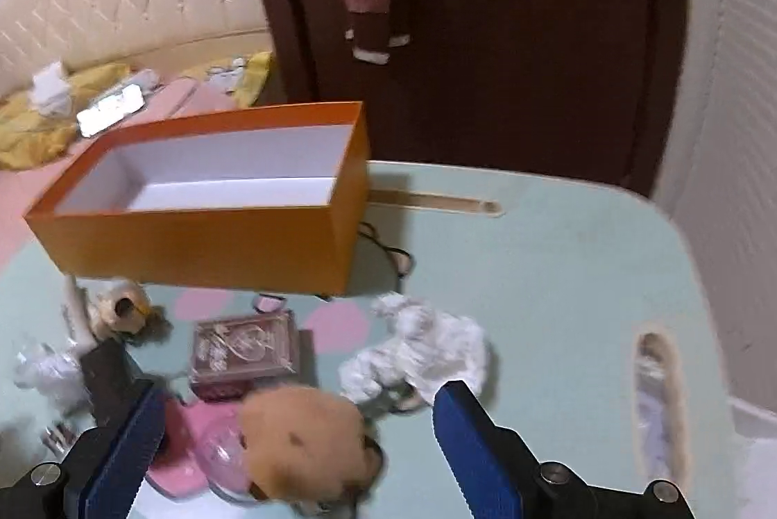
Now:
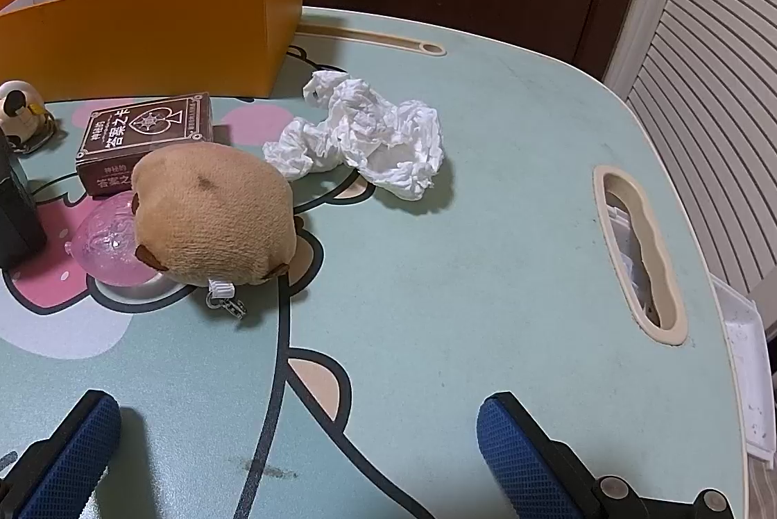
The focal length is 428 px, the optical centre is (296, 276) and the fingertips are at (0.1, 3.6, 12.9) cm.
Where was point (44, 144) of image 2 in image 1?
[152, 333]
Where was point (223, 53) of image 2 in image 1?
[302, 264]
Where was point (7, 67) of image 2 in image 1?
[105, 249]
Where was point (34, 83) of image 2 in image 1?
[135, 275]
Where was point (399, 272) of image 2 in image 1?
[444, 474]
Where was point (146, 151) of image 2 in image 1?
[247, 381]
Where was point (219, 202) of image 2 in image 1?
[306, 455]
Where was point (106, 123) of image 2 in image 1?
[210, 342]
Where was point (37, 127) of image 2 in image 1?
[145, 322]
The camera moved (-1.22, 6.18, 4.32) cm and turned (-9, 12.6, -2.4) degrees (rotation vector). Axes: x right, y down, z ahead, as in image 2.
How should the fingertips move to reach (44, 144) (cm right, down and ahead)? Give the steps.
In image 1: (152, 333)
Lens distortion: too large to triangulate
Depth ≈ 18.8 cm
Right of the camera ≈ -13.2 cm
Down from the camera ≈ -6.9 cm
Offset = (right, down, depth) − fingertips = (-13.2, -6.9, 18.8) − (0.1, 3.6, 12.9) = (-13.3, -10.5, 5.9) cm
Between the fingers? no
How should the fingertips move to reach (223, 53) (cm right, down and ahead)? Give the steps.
In image 1: (302, 264)
Lens distortion: too large to triangulate
Depth ≈ 17.9 cm
Right of the camera ≈ -3.4 cm
Down from the camera ≈ -10.4 cm
Offset = (right, down, depth) − fingertips = (-3.4, -10.4, 17.9) − (0.1, 3.6, 12.9) = (-3.5, -14.0, 5.0) cm
Between the fingers? no
